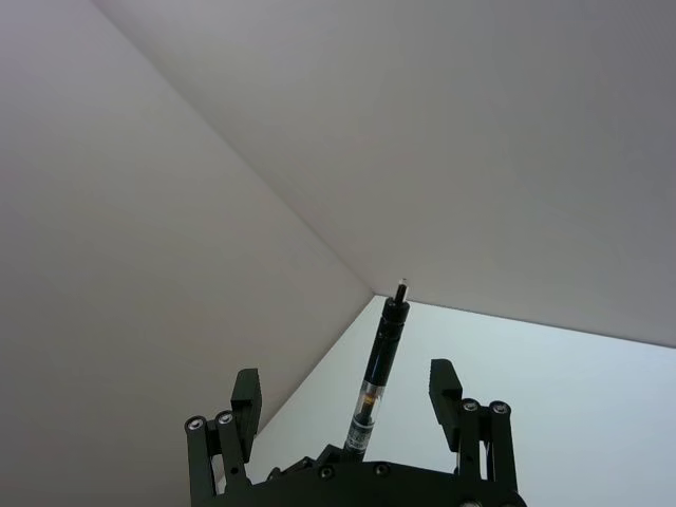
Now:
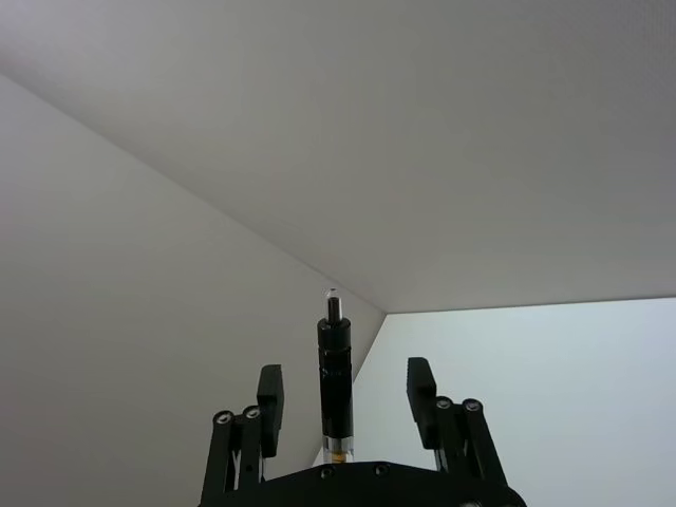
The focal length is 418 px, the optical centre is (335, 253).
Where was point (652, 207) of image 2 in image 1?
[643, 265]
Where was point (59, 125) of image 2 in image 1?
[111, 38]
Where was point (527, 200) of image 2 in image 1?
[542, 231]
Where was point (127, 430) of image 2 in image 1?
[117, 342]
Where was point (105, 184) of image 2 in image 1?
[143, 107]
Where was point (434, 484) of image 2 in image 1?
on the gripper
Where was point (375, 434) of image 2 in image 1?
[343, 398]
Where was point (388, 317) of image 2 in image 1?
[376, 297]
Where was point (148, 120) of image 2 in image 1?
[207, 61]
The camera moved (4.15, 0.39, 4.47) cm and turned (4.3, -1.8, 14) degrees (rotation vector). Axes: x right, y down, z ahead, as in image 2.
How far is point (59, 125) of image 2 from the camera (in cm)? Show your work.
Match in image 1: (111, 38)
Lens distortion: small
Without the rotation = (111, 38) rotated by (-4.3, 1.8, -14) degrees = (95, 135)
Shift in x = 95 - 59 = 36 px
Pixels from centre = 95 - 335 = -240 px
Depth = (focal length * move right - pixels from centre * move ahead) / shift = (418 * 4.15 - (-240) * 4.47) / 36 = (1734.7 - (-1072.8)) / 36 = 2807.5 / 36 = 78.0 cm
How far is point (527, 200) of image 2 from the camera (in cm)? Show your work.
Match in image 1: (542, 231)
Lens distortion: small
Without the rotation = (542, 231) rotated by (-4.3, 1.8, -14) degrees = (549, 210)
Shift in x = 549 - 527 = 22 px
Pixels from centre = 549 - 335 = 214 px
Depth = (focal length * move right - pixels from centre * move ahead) / shift = (418 * 4.15 - 214 * 4.47) / 22 = (1734.7 - 956.58) / 22 = 778.12 / 22 = 35.4 cm
